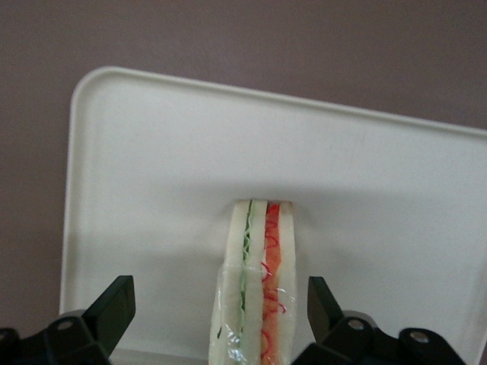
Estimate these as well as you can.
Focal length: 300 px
[INFO] the cream tray located at (152, 152) separation from fingertips: 12.9 cm
[INFO] the sandwich located at (259, 289) lateral offset relative to the gripper: Right 2.0 cm
[INFO] the sandwich located at (259, 289) along-axis offset from the jaw tips: 1.3 cm
[INFO] vertical error from the gripper axis to the sandwich located at (259, 289), wrist view: Down 1.2 cm
